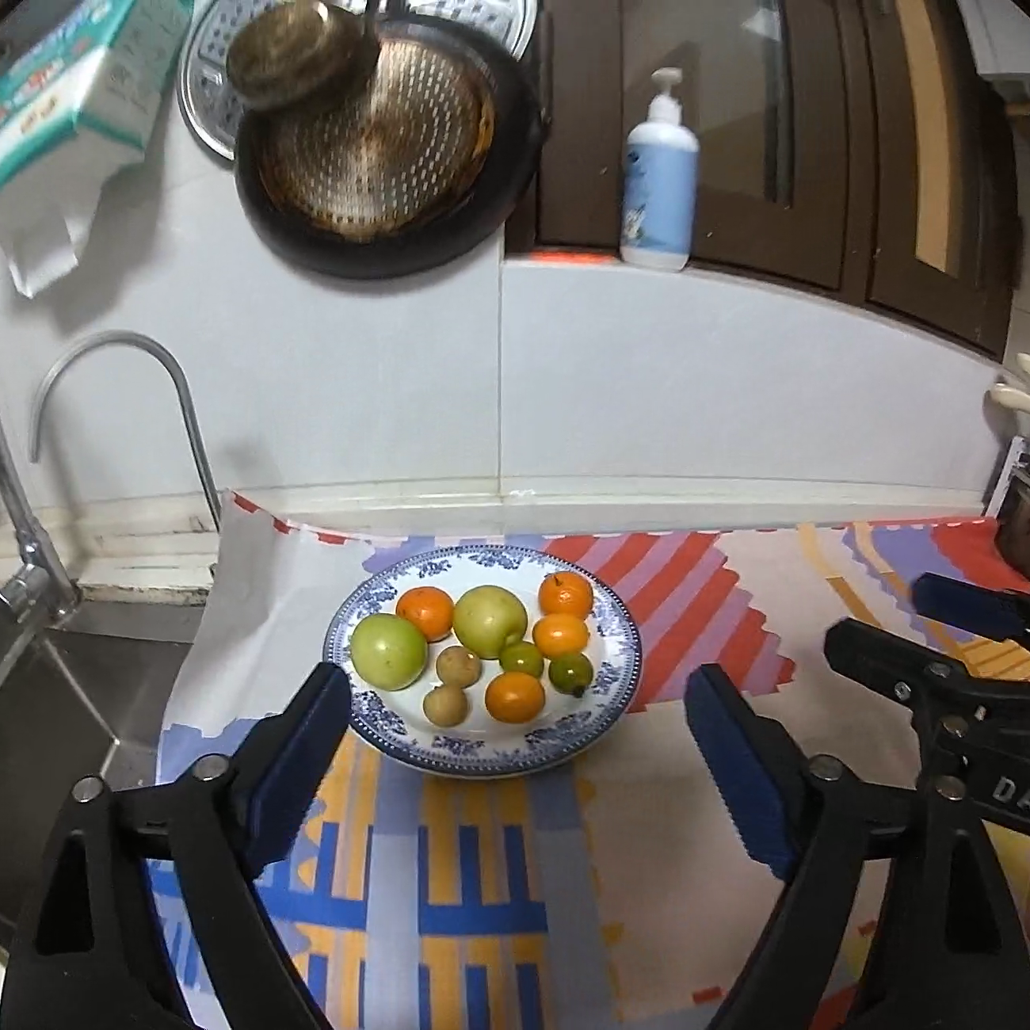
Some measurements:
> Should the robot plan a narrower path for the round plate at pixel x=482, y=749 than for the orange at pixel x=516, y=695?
No
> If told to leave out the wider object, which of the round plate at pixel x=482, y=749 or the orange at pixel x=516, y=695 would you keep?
The orange
